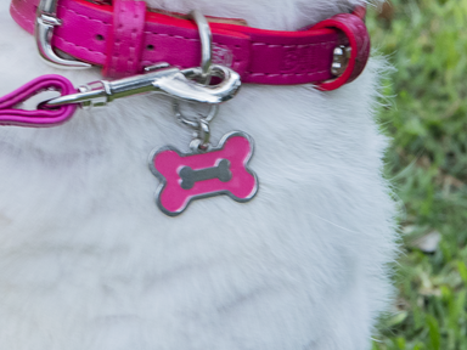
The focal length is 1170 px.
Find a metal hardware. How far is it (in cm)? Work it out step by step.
Position in the image: (156, 84)
Edge pixels: (39, 106), (241, 82)
Size in pixels = sqrt((241 - 39)**2 + (106 - 82)**2) = 203 px
Actual size ~ 6.2 cm
Depth = focal length * actual size / size in pixels = 1170 * 6.2 / 203 = 35.7 cm
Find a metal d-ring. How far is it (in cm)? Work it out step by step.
Position in the image: (204, 44)
Edge pixels: (200, 11), (207, 82)
Size in pixels = sqrt((207 - 200)**2 + (82 - 11)**2) = 71 px
Actual size ~ 2.1 cm
Depth = focal length * actual size / size in pixels = 1170 * 2.1 / 71 = 34.6 cm
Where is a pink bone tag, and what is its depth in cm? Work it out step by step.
Position in the image: (204, 173)
Edge pixels: (161, 184), (249, 158)
Size in pixels = sqrt((249 - 161)**2 + (184 - 158)**2) = 92 px
Actual size ~ 2.9 cm
Depth = focal length * actual size / size in pixels = 1170 * 2.9 / 92 = 36.9 cm
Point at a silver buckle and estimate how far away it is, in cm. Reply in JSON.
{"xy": [55, 21], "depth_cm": 35.9}
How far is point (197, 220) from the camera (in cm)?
36.0
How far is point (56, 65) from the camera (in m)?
0.368
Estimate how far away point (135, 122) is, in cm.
36.7
